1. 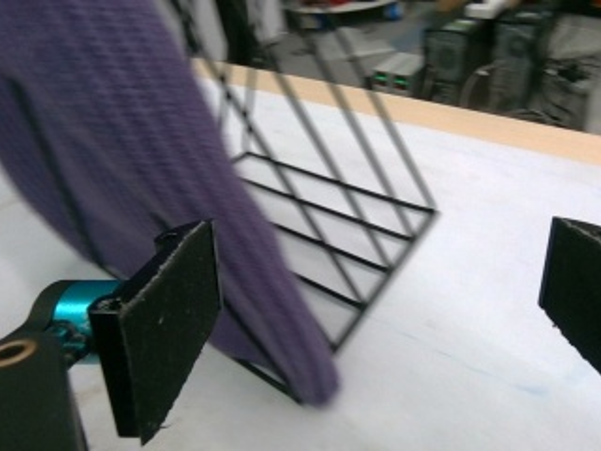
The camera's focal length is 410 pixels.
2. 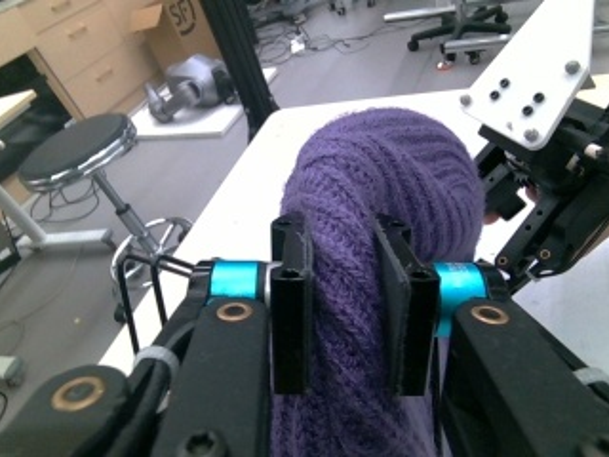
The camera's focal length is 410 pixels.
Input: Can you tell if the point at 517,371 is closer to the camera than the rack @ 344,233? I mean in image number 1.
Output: Yes.
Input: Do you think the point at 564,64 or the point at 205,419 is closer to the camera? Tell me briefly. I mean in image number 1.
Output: The point at 205,419, it seems.
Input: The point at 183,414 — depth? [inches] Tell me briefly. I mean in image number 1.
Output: 8.4 in.
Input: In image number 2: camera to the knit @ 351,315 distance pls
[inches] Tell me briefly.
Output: About 3.4 in from the camera.
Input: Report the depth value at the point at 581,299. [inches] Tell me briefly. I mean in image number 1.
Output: Roughly 3.3 in from the viewpoint.
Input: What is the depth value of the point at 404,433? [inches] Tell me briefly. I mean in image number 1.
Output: 7.3 in, roughly.
